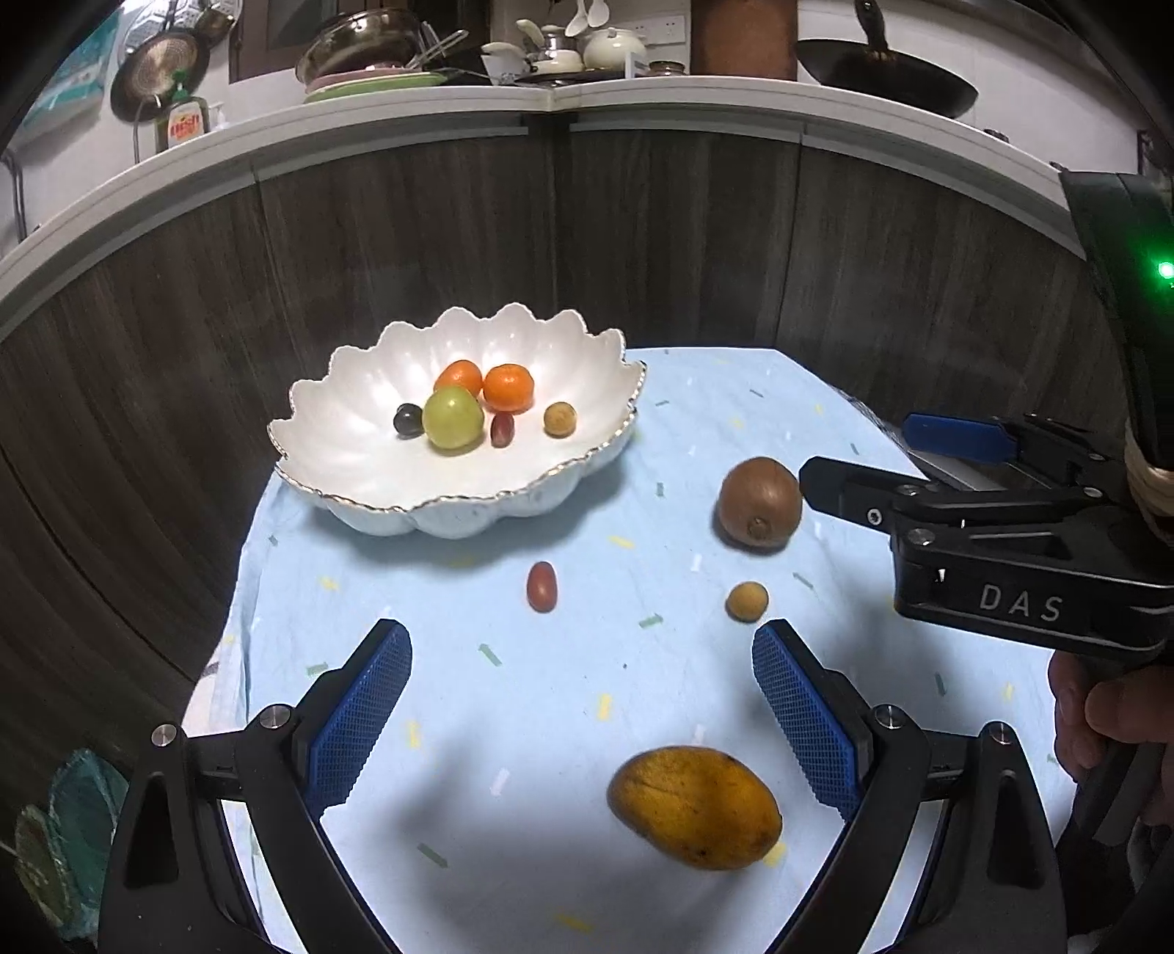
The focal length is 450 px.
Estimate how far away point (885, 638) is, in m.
0.218
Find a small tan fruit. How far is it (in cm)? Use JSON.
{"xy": [746, 602], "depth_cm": 23.2}
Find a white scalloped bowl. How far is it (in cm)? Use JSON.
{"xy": [351, 469], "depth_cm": 32.1}
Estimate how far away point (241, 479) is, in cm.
43.6
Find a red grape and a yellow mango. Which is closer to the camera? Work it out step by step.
Red grape: pixel (541, 585), depth ≈ 24.7 cm
Yellow mango: pixel (693, 806), depth ≈ 14.1 cm
Comparison: 14.1 < 24.7
Answer: yellow mango
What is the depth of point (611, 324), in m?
0.684
